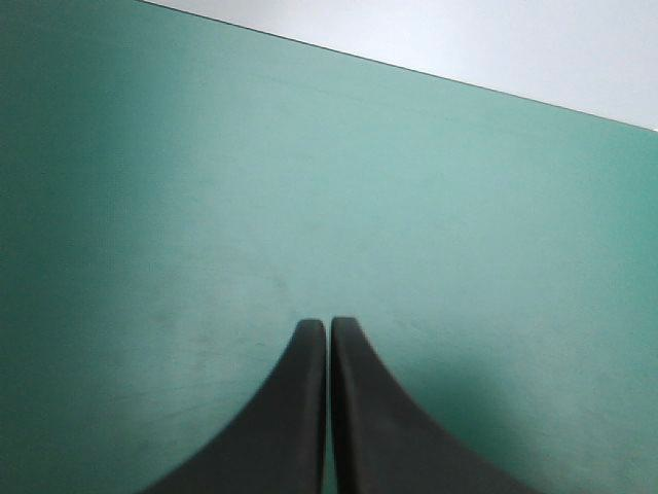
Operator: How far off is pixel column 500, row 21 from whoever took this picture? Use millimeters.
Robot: Around 542 mm
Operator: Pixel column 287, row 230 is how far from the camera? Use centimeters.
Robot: Around 36.8 cm
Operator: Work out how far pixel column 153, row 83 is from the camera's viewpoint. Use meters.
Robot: Around 0.386 m
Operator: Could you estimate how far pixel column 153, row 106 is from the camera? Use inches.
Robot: Around 14.9 in
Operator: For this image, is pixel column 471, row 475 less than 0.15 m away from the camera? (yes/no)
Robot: Yes
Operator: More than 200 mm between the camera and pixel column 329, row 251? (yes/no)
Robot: Yes
